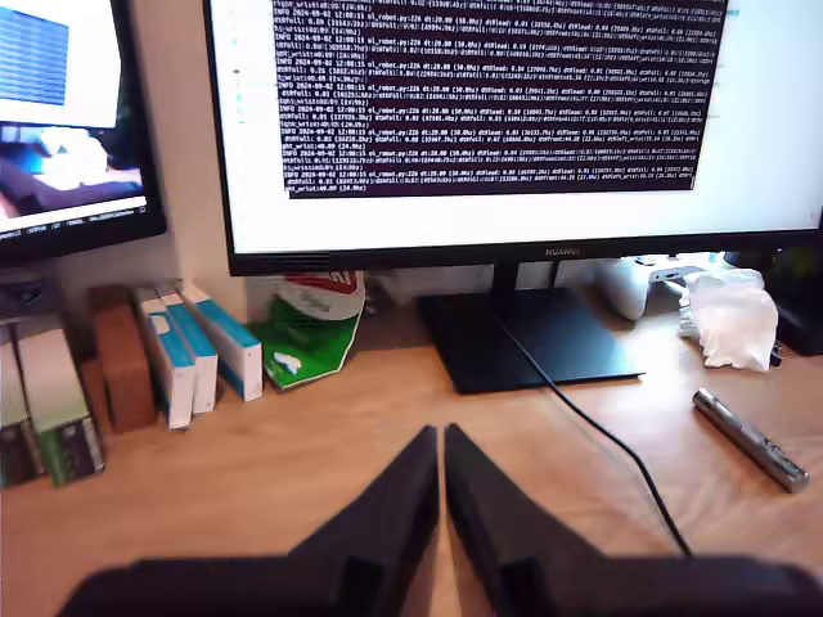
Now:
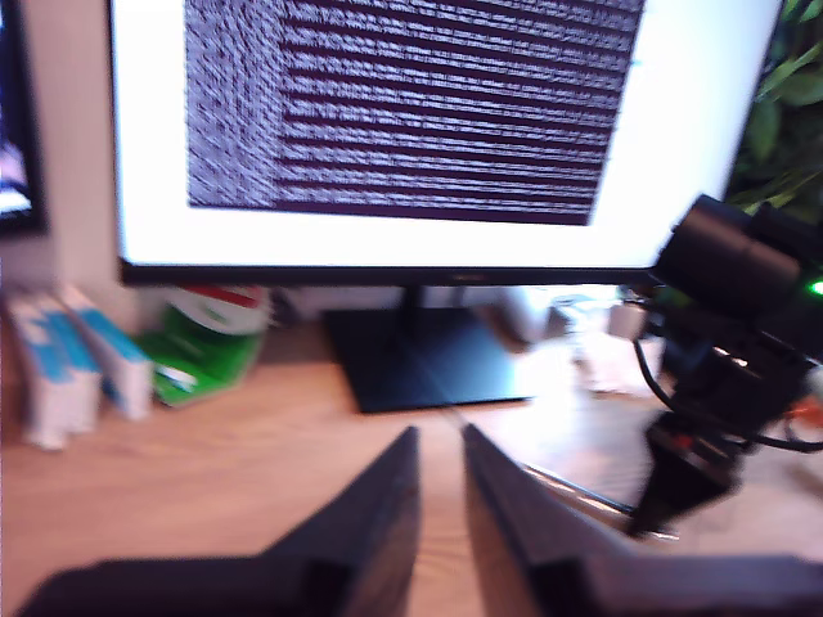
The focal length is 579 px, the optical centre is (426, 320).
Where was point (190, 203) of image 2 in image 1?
[288, 191]
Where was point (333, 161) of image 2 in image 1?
[420, 143]
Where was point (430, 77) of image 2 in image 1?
[513, 47]
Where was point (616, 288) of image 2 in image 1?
[724, 256]
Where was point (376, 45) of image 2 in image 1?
[457, 20]
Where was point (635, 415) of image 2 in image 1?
[752, 391]
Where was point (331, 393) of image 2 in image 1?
[429, 375]
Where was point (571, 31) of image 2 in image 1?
out of view
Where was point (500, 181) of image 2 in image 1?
[593, 149]
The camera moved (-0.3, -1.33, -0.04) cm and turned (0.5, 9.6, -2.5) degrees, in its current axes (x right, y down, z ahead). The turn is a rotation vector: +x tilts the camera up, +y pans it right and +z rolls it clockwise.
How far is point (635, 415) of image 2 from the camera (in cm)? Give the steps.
Match in image 1: (752, 391)
Lens distortion: small
Corrected for the turn = (752, 391) rotated by (-0.5, -9.6, 2.5) degrees = (631, 402)
Shift in y = 402 − 415 = -13 px
Pixels from centre = 402 − 320 = 82 px
Depth = (focal length × move down − pixels from centre × move ahead) / shift = (579 × (-1.33) − 82 × (-0.04)) / (-13) = (-770.07 − (-3.28)) / (-13) = -766.79 / (-13) = 59.0 cm
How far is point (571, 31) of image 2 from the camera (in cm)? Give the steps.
Match in image 1: out of view, so can't triangulate
Depth ≈ 46.0 cm
